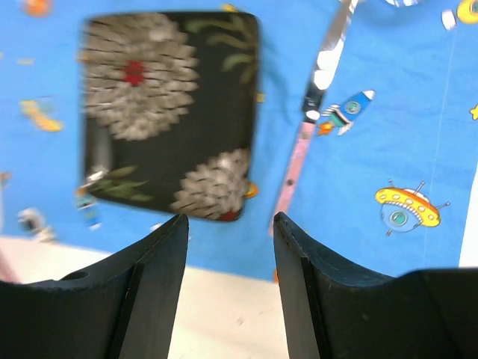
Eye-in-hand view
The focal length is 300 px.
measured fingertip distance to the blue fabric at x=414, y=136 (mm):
195
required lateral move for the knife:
right
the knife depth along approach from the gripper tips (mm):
168
